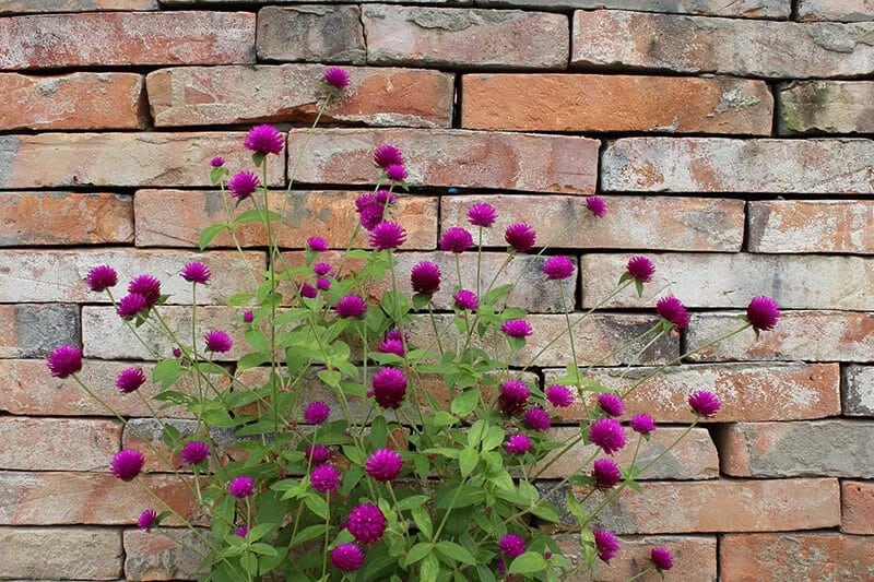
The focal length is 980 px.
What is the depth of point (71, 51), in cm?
69.7
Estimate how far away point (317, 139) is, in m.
0.695
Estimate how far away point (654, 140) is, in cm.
70.4
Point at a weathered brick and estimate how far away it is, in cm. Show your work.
Location: (450, 159)
Opposite edges: (288, 151), (594, 164)
Span in the image = √((594 - 288)² + (164 - 151)²) = 306 px
Real span ≈ 21.8 cm
Depth = focal length · real span / span in the image = 980 · 21.8 / 306 = 69.8 cm
